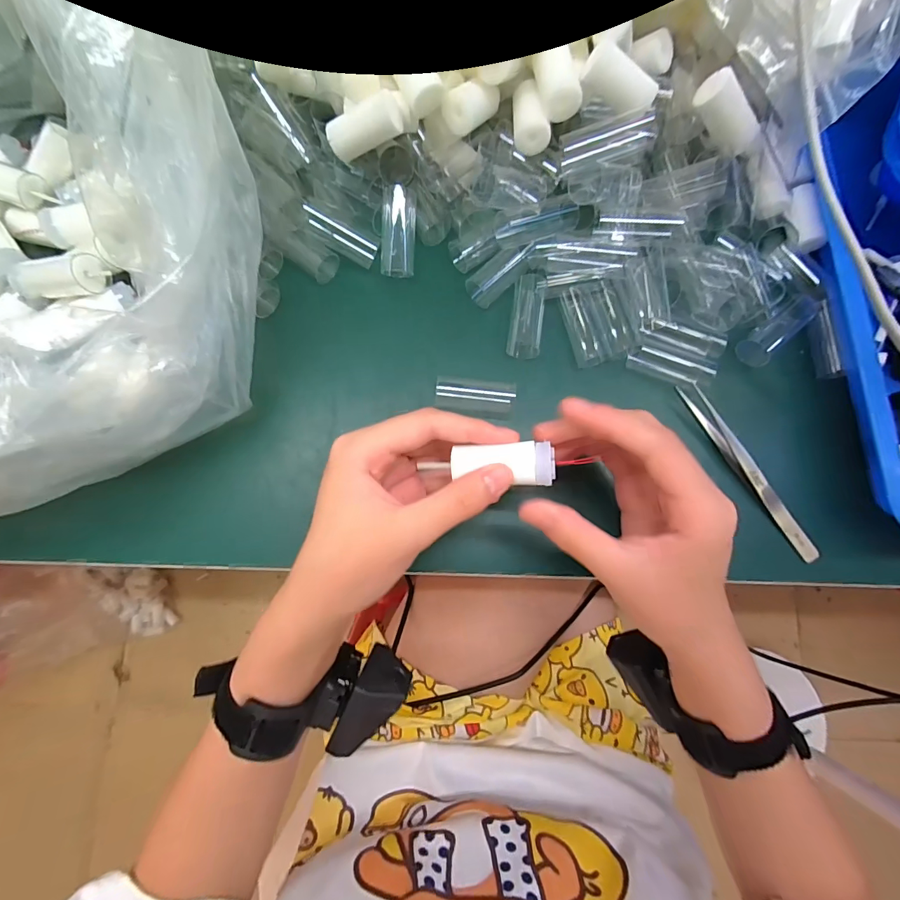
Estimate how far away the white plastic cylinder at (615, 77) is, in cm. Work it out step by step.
Edges: (590, 53), (650, 106)
Real span across the view: about 4.4 cm
Span in pixels = sqrt((650 - 590)^2 + (106 - 53)^2) = 80 px
Focal length: about 420 px
Distance from the camera = focal length * real span / span in pixels = 420 * 4.4 / 80 = 23.1 cm
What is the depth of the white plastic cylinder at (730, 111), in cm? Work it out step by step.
Edges: (711, 74), (750, 154)
Real span across the view: about 5.0 cm
Span in pixels = sqrt((750 - 711)^2 + (154 - 74)^2) = 89 px
Distance from the camera = focal length * real span / span in pixels = 420 * 5.0 / 89 = 23.6 cm
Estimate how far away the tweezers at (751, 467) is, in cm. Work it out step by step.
Edges: (684, 386), (816, 561)
Real span across the view: about 13.5 cm
Span in pixels = sqrt((816 - 684)^2 + (561 - 386)^2) = 219 px
Distance from the camera = focal length * real span / span in pixels = 420 * 13.5 / 219 = 25.9 cm
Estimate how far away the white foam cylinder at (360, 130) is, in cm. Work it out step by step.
Edges: (328, 144), (402, 104)
Real span across the view: about 4.6 cm
Span in pixels = sqrt((402 - 328)^2 + (144 - 104)^2) = 84 px
Distance from the camera = focal length * real span / span in pixels = 420 * 4.6 / 84 = 23.0 cm
